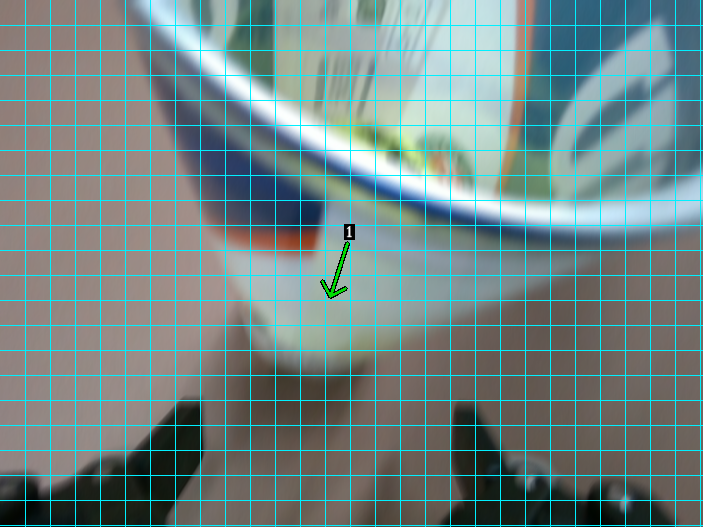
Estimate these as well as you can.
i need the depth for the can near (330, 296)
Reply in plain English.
Around 81 millimetres.
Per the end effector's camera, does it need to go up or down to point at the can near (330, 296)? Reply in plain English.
It has to go up to point at the can near (330, 296).
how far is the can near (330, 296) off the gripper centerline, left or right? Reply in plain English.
Looks like 6 millimetres right.
